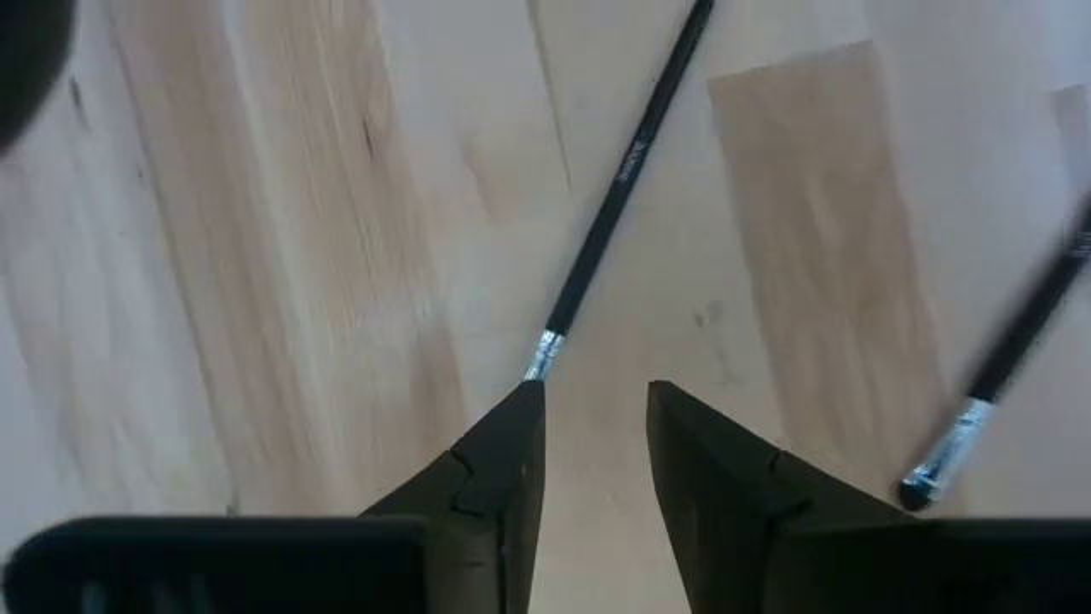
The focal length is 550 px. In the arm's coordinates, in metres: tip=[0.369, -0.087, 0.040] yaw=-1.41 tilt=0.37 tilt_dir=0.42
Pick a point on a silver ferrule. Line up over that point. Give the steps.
Silver ferrule: at (929, 478)
Spot straight below the gripper: (602, 379)
Gap right in the image: about 0.093 m
Gap up in the image: about -0.028 m
Image right, in the arm's axes = (cos(yaw), sin(yaw)) = (cos(-1.41), sin(-1.41)) = (0.160, -0.987)
Image up, in the arm's axes = (-sin(yaw), cos(yaw)) = (0.987, 0.160)
Move = gap right * image right + gap up * image up = 0.093 * (0.160, -0.987) + (-0.028) * (0.987, 0.160) = (-0.013, -0.096) m
Goal = tip + move = (0.369, -0.087) + (-0.013, -0.096) = (0.356, -0.183) m
Distance to move = sqrt((-0.013)^2 + (-0.096)^2) = 0.097 m
Lined up before moving (within 0.02 m)? 0.097 >= 0.02, so no
